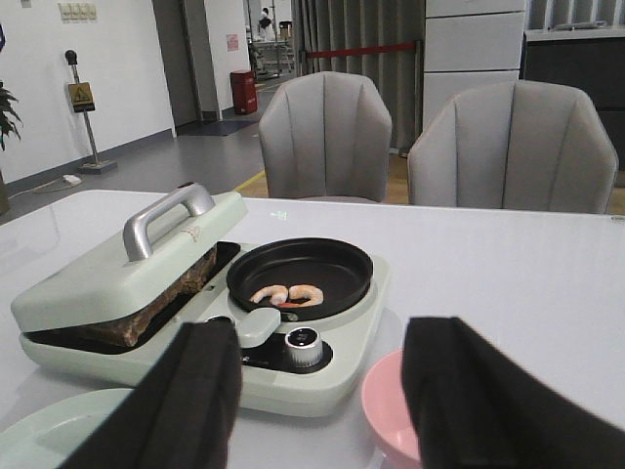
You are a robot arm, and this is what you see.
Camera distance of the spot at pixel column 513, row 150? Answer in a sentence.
The camera is 1261 mm from the spot at pixel column 513, row 150.

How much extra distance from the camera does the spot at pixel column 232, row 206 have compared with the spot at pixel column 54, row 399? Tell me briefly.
Estimated 100 mm.

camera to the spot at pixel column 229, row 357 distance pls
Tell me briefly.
Maybe 98 mm.

